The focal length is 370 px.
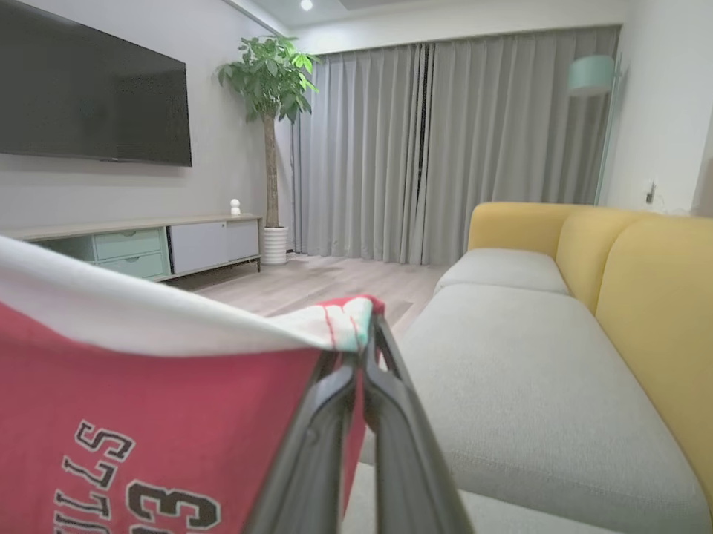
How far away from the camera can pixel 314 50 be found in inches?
147.82

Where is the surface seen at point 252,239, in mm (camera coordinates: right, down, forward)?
(-853, -226, 3050)

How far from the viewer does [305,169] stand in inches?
158.46

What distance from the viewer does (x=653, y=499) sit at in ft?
1.48

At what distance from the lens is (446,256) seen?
11.879 ft

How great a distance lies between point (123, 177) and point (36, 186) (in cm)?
51.3

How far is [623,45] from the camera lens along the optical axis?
276.7 centimetres

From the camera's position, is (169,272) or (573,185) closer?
(169,272)

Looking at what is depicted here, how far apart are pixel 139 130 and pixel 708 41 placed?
2.88m

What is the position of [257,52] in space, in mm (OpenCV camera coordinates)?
(-803, -1740, 3085)

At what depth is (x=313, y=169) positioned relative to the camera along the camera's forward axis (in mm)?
3997

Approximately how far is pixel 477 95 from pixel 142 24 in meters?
2.60

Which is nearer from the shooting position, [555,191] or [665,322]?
[665,322]

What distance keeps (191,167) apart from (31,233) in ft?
4.30

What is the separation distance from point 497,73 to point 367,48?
1.22 m

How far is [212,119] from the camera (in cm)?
302.0

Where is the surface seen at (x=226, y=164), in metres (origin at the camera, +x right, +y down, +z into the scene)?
(-1.107, -0.875, 3.205)

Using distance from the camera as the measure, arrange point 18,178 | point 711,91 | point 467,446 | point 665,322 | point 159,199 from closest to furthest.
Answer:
point 467,446 < point 665,322 < point 711,91 < point 18,178 < point 159,199

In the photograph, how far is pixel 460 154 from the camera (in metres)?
3.44

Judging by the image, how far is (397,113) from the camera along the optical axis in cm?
359.1

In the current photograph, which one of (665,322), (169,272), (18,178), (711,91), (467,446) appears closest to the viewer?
(467,446)

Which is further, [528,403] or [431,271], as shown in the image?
[431,271]

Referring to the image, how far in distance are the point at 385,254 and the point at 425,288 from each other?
109.5 centimetres
